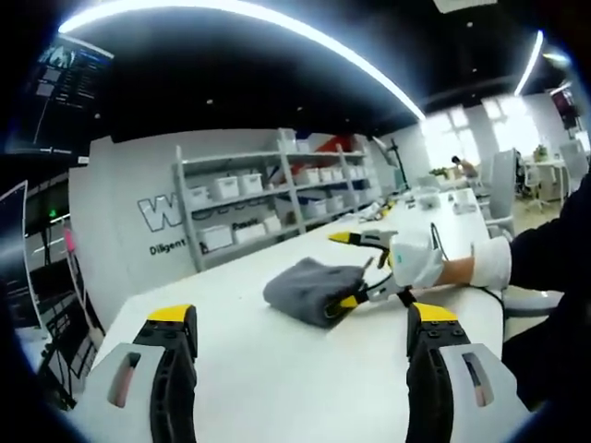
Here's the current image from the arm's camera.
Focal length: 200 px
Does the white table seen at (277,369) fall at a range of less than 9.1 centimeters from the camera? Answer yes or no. no
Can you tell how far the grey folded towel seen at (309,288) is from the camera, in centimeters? roughly 35.5 centimeters
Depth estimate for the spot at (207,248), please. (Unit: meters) roughly 2.223 meters
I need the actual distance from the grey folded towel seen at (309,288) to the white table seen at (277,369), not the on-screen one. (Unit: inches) roughly 6.6 inches
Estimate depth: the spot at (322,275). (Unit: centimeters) roughly 40.7 centimeters
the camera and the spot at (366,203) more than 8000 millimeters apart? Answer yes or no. no
